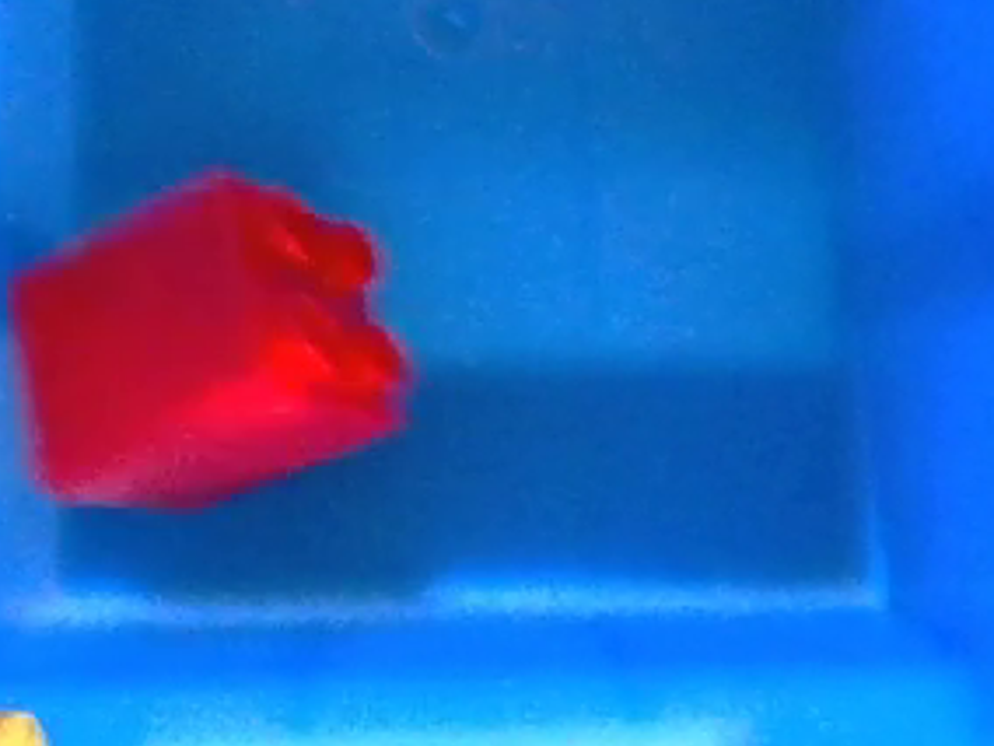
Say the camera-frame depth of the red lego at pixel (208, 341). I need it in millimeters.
About 173 mm from the camera.
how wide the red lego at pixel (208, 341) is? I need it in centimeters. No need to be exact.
Somewhere near 5 cm.
